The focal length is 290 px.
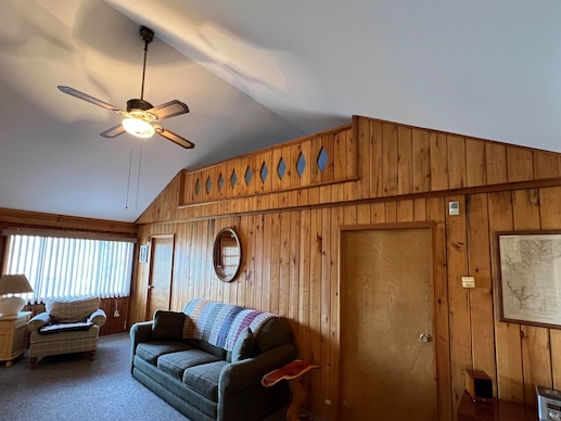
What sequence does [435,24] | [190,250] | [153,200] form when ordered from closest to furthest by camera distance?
[435,24], [190,250], [153,200]

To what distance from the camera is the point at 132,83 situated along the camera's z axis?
3325 millimetres

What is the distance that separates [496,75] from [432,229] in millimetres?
1465

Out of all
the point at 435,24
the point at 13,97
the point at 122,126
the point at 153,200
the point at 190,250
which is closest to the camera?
the point at 435,24

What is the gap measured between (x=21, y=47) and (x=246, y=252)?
3127 mm

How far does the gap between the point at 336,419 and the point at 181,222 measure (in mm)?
3786

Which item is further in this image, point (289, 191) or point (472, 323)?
point (289, 191)

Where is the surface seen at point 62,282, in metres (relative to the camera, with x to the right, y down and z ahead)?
(-4.01, 1.33, 5.09)

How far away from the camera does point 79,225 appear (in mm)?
5370

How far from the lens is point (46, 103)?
337 cm

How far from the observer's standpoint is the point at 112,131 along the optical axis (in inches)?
116

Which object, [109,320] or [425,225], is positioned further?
[109,320]

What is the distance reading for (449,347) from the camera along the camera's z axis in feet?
7.59

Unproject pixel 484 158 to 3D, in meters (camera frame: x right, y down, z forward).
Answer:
(1.58, -0.39, 2.32)

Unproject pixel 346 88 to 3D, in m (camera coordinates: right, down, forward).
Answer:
(0.50, -0.92, 2.27)

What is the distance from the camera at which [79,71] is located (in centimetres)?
310

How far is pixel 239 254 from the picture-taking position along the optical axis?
395 cm

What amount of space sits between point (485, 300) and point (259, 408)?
2.24 meters

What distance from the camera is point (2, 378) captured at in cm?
341

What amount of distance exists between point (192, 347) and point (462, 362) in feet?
9.88

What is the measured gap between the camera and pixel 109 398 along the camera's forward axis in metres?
3.02

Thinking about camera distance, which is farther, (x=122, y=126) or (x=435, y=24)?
(x=122, y=126)

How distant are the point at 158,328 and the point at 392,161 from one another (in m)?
3.48
